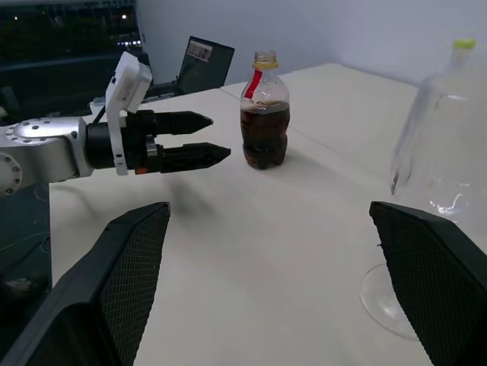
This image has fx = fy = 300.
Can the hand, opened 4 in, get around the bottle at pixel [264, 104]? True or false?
true
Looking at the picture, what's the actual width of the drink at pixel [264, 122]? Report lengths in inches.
2.2 in
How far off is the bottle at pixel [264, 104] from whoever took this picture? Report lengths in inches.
14.5 in
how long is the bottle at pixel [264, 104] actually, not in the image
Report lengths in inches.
5.9 in
